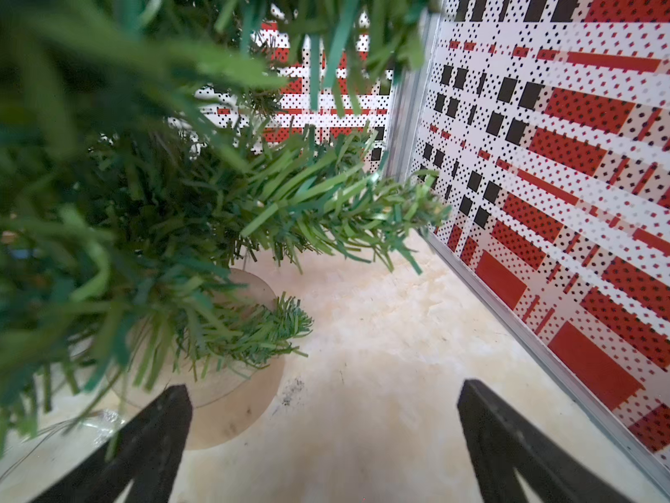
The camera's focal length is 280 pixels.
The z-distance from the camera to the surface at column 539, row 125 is 294 millimeters.
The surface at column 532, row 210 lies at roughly 313 millimeters from the camera.
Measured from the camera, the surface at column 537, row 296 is 323 millimeters away.
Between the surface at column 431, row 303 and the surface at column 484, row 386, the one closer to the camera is the surface at column 484, row 386.
